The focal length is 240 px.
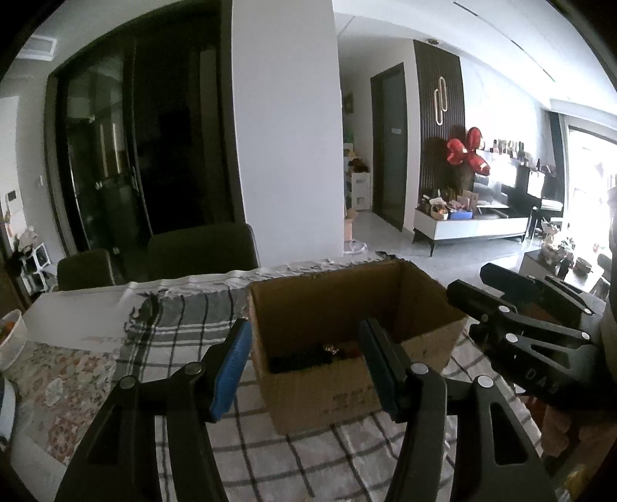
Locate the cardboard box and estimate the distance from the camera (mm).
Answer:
(320,390), 194 mm

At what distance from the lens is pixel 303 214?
136.3 cm

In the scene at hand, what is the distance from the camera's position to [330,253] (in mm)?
1519

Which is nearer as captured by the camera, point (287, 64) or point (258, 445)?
point (258, 445)

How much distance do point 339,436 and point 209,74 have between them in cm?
165.7

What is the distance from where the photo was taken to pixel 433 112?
1.78 metres

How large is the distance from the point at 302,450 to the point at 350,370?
147 mm

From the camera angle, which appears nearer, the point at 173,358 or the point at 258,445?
the point at 258,445

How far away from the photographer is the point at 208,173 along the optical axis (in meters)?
1.32

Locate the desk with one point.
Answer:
[77, 309]

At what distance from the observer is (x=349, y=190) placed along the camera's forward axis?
11.181 feet

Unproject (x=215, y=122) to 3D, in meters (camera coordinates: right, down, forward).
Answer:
(-0.530, -0.813, 1.140)

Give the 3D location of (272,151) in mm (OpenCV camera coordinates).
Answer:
(-178, -590, 1165)

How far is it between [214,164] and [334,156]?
713 mm

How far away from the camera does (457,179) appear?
82.13 inches

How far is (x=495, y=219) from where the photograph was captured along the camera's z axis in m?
2.07

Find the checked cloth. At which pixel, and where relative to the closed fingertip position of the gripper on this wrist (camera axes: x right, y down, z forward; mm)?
(185, 328), offset (-244, 99, 294)

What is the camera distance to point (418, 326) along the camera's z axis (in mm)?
308

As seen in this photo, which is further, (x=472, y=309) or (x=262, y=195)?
(x=262, y=195)

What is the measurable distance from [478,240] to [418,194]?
0.91m
